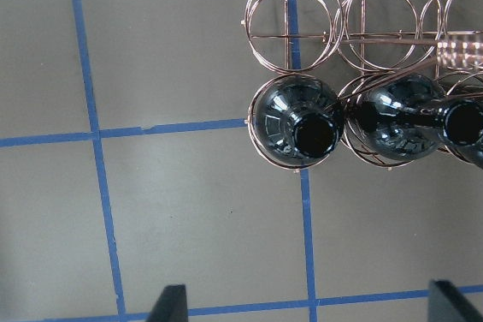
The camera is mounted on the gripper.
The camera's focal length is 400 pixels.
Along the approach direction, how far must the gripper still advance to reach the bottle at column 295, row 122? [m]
It's 0.067 meters.
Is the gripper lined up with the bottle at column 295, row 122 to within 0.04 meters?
no
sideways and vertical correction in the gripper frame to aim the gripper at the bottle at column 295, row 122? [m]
It's 0.001 meters to the left and 0.065 meters up in the gripper's frame.
